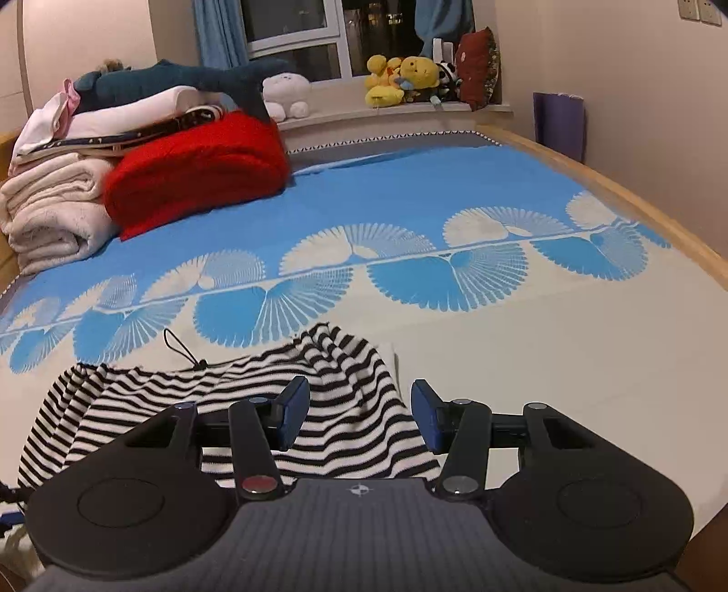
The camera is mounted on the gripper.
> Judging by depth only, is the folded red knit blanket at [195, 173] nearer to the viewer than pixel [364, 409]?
No.
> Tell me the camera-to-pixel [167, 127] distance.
82.0 cm.
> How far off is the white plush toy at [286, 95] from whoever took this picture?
121.8 cm.
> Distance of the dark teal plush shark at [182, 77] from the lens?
81.9 cm.
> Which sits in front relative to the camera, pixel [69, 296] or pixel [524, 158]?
Pixel [69, 296].
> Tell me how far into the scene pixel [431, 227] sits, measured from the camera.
64.5 cm.
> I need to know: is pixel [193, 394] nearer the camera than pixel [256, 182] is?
Yes.
